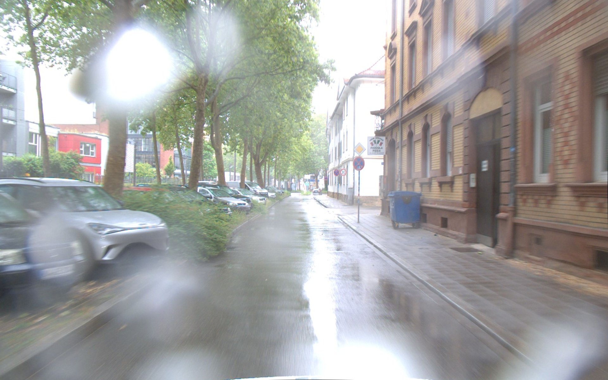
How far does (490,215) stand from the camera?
12.7 m

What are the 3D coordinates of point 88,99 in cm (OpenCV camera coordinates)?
(-1770, -666, 4099)

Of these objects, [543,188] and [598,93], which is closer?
[598,93]

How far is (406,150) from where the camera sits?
21949mm

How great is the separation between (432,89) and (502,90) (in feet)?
21.3

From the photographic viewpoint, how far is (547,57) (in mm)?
9592

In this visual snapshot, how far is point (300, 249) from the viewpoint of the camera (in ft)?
42.1

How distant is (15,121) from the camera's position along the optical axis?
46372 mm

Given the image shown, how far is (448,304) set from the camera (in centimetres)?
675

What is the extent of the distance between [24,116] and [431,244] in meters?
46.3

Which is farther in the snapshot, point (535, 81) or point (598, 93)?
point (535, 81)

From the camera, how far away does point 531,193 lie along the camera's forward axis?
1011 centimetres

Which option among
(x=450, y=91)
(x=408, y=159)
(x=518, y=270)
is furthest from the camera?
(x=408, y=159)

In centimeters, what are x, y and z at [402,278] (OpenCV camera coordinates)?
(160, 150, 875)

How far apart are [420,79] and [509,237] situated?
33.1 ft

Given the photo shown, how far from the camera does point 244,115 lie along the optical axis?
119ft

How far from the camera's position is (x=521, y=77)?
10674 mm

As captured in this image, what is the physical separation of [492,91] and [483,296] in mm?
6489

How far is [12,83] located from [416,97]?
4139 cm

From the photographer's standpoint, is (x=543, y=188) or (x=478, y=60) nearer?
(x=543, y=188)

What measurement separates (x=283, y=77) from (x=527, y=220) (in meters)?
20.0

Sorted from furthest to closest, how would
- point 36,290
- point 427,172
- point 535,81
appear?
point 427,172 → point 535,81 → point 36,290

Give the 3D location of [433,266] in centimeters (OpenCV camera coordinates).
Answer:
(235, 142, 963)
